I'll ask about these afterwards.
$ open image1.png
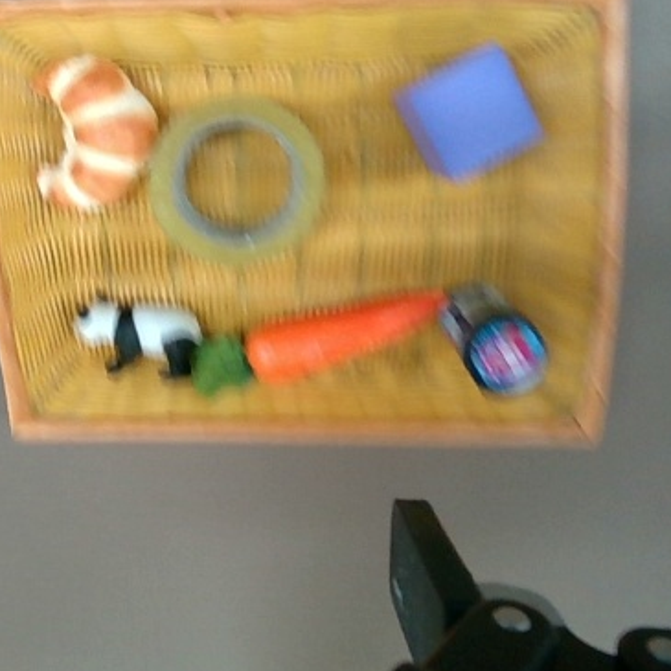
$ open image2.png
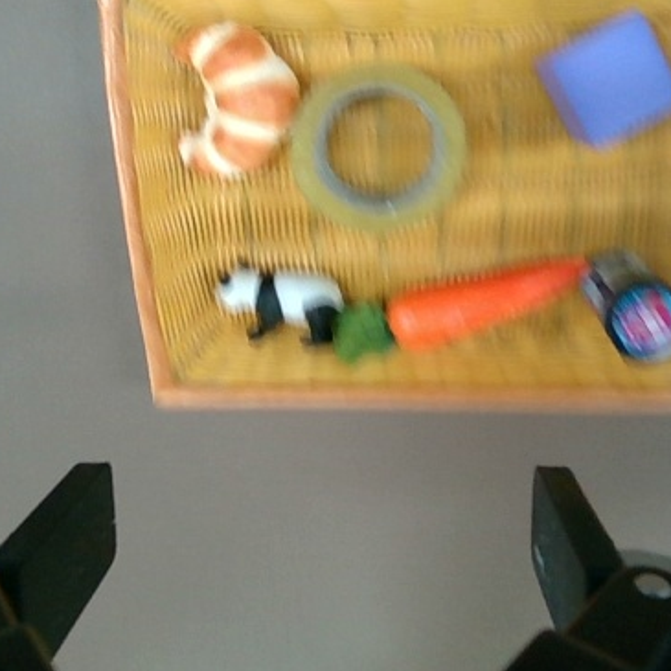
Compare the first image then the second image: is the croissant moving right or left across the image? right
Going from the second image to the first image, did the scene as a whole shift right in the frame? no
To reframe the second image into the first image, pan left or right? right
